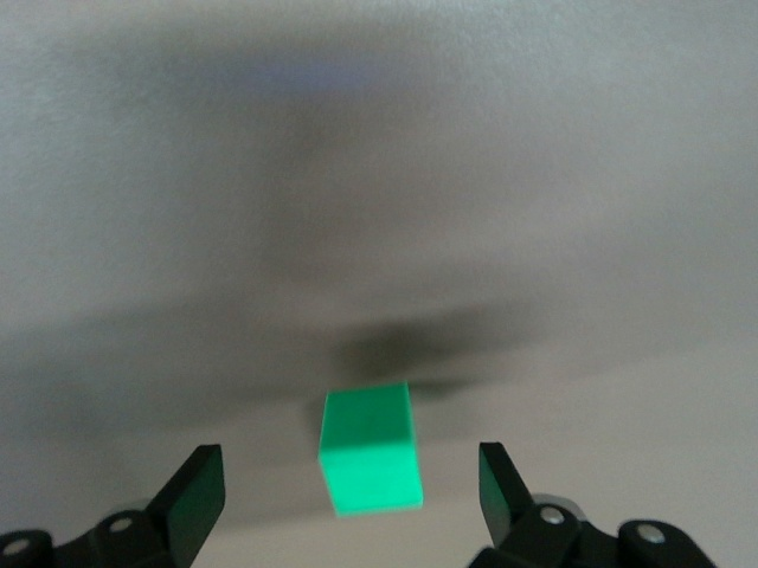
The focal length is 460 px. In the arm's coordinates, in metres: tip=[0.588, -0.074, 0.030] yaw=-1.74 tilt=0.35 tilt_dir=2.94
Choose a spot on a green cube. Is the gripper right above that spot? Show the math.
Green cube: at (371, 447)
Going straight down, the gripper lands at: (356, 382)
Offset right in the image ≈ 0.007 m
Offset up in the image ≈ -0.006 m
Image right, in the arm's axes = (cos(yaw), sin(yaw)) = (cos(-1.74), sin(-1.74)) = (-0.168, -0.986)
Image up, in the arm's axes = (-sin(yaw), cos(yaw)) = (0.986, -0.168)
Move = offset right × image right + offset up × image up = 0.007 × (-0.168, -0.986) + (-0.006) × (0.986, -0.168) = (-0.007, -0.006) m
Target = tip + move = (0.588, -0.074) + (-0.007, -0.006) = (0.581, -0.080) m
Length of the move = √((-0.007)² + (-0.006)²) = 0.009 m
Lined up (within 0.02 m)? 0.009 < 0.02, so yes
